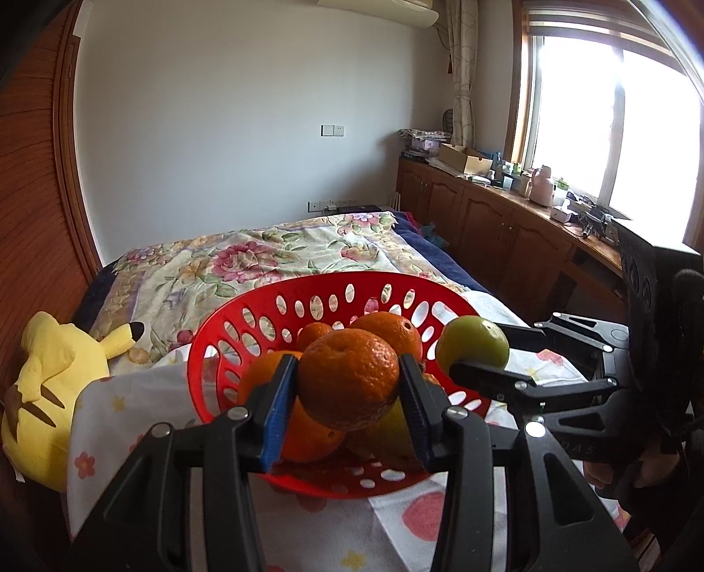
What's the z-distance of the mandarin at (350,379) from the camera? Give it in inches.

roughly 3.8 inches

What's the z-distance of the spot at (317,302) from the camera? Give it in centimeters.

roughly 30.6 centimeters

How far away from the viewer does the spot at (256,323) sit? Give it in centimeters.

roughly 26.1 centimeters

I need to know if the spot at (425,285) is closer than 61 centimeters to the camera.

yes

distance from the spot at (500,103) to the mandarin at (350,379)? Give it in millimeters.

roughly 2135 millimeters

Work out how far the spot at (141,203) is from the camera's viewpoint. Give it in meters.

roughly 1.440 meters

